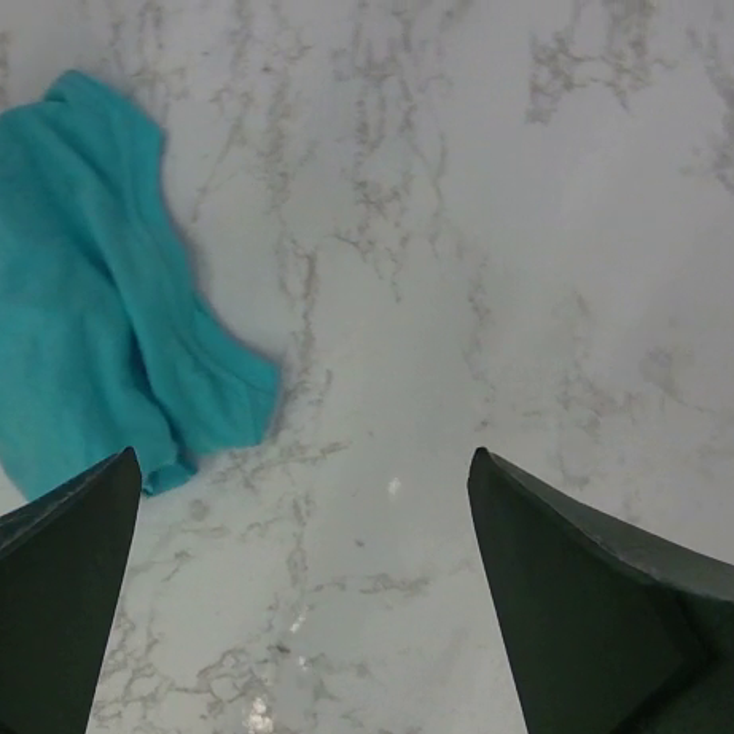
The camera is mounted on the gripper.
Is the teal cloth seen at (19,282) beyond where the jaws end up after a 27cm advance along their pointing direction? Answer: Nope
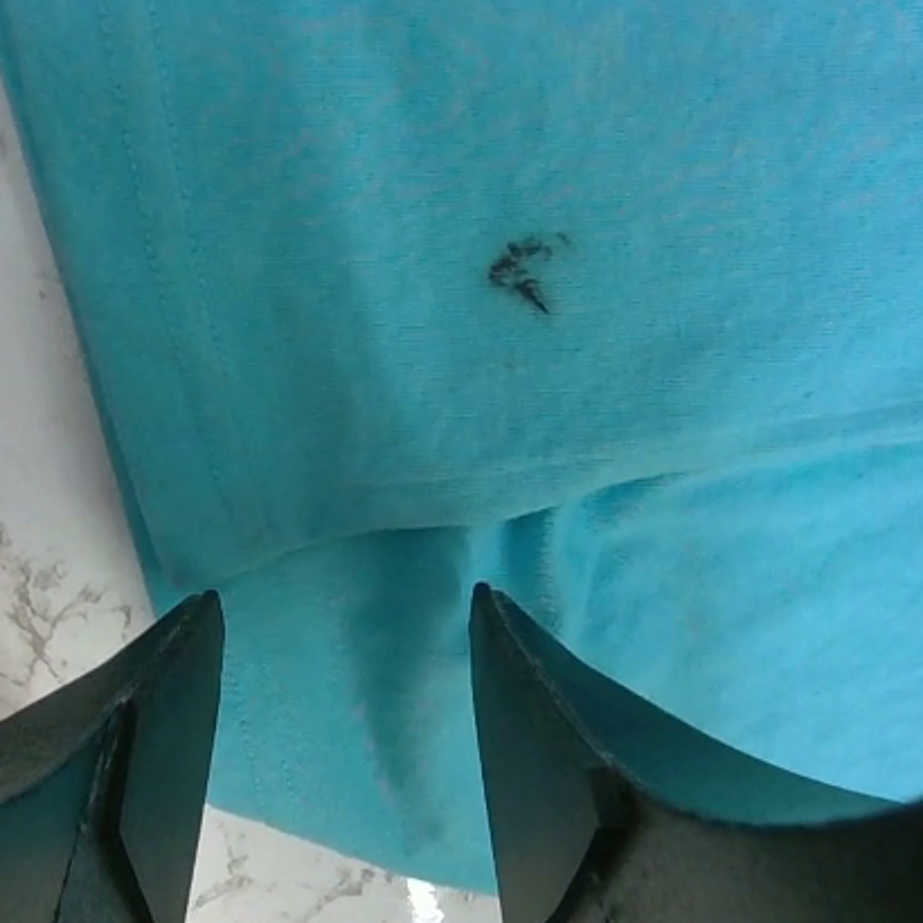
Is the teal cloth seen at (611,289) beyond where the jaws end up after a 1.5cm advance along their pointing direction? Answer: Yep
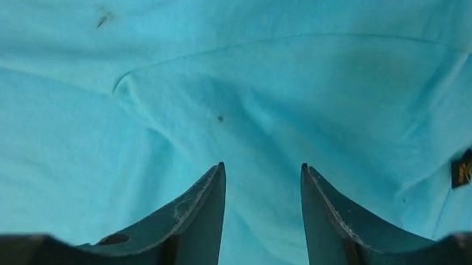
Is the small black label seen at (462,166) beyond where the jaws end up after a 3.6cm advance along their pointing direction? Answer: Nope
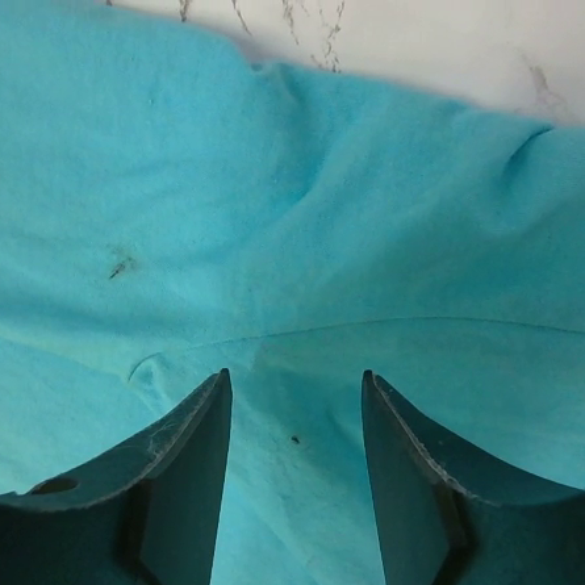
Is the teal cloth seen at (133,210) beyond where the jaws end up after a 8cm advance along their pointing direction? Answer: Nope
